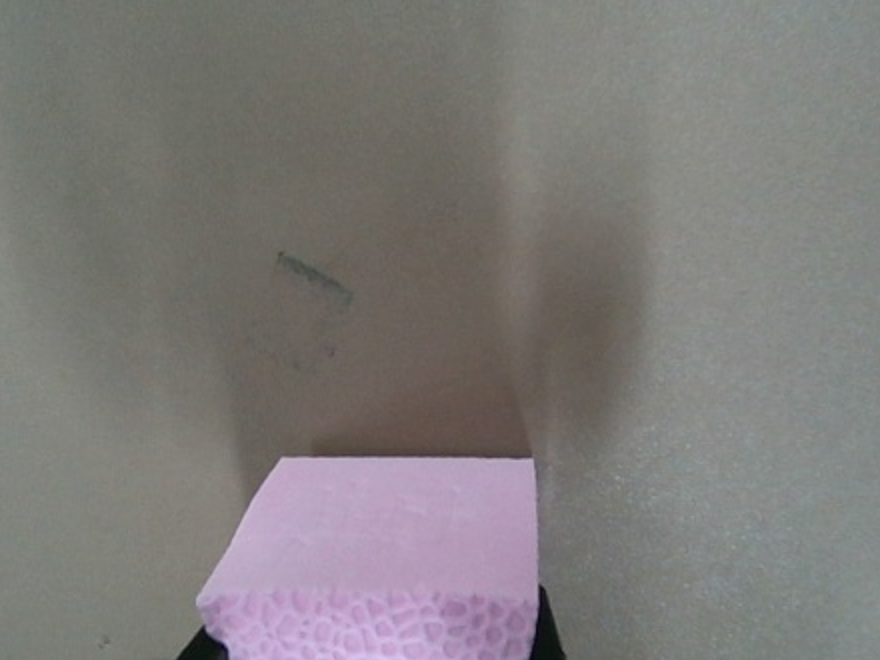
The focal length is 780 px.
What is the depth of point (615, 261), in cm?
16.9
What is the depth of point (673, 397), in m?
0.175
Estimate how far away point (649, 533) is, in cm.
18.4
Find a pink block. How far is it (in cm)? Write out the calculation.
Position in the image: (369, 601)
Edge pixels: (227, 644), (529, 644)
Size in the image = 529 - 227 = 302 px
Real size ≈ 5.1 cm
Depth = focal length × real size / size in the image = 780 × 5.1 / 302 = 13.2 cm
